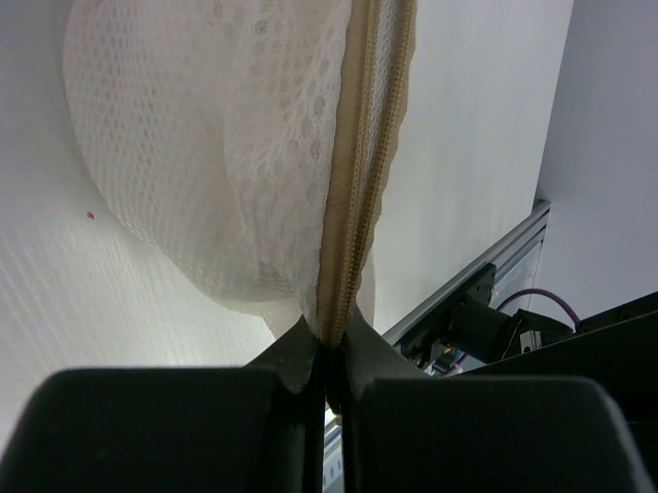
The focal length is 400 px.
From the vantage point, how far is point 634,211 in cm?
57.9

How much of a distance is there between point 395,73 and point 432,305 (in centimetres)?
37.8

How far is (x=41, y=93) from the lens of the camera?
0.15 meters

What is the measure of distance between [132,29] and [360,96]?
0.10 m

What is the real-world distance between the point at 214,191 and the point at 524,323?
384 mm

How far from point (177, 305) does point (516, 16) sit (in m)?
0.40

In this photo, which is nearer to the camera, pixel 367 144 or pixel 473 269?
pixel 367 144

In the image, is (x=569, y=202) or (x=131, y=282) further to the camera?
(x=569, y=202)

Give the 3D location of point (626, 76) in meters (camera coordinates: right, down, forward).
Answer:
(0.377, -0.222, 0.514)

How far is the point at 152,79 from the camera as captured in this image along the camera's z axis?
134 millimetres

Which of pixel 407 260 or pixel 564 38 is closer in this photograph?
pixel 407 260

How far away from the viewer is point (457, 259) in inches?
18.41

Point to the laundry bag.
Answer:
(217, 154)

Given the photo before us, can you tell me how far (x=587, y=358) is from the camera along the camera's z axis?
4.83 inches

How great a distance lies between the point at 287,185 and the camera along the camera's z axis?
0.10 meters

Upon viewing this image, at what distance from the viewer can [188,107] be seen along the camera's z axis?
0.13 meters

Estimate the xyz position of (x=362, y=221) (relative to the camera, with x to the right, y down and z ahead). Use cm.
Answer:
(0.7, -0.7, 9.9)

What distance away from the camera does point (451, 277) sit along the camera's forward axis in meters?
0.47
